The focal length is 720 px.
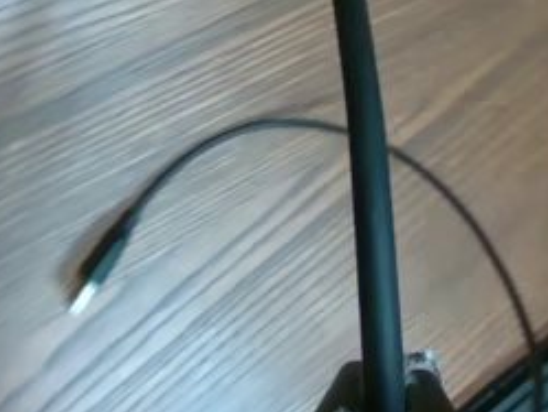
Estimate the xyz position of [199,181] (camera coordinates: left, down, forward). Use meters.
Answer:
(0.034, -0.012, 0.358)

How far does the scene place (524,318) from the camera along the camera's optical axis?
0.472 metres

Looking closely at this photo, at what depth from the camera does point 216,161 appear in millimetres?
359

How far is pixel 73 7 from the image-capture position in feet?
1.035

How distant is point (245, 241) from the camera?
1.235 feet

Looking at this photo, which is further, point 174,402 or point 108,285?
point 174,402

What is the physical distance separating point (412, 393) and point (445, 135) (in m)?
0.340

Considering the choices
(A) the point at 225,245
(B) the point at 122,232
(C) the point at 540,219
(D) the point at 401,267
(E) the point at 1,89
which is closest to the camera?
(E) the point at 1,89

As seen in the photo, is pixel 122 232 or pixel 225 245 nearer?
pixel 122 232

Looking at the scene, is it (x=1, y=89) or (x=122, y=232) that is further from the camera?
(x=122, y=232)

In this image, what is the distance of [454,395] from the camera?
465 mm

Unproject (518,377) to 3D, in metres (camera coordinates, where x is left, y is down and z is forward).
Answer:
(-0.164, 0.116, 0.470)

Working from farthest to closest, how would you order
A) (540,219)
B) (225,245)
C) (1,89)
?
(540,219), (225,245), (1,89)

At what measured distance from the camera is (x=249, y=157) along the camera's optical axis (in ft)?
1.196

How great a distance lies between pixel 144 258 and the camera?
0.359m

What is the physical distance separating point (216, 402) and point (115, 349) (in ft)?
0.213

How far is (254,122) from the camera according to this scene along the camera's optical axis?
0.360 meters

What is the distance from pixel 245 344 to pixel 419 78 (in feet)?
0.564

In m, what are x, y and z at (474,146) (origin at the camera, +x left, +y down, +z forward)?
(-0.121, -0.035, 0.416)

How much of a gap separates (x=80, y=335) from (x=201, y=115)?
117 mm

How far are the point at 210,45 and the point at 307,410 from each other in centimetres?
21.4

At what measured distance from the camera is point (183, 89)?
342mm

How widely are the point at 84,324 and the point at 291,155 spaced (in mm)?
126
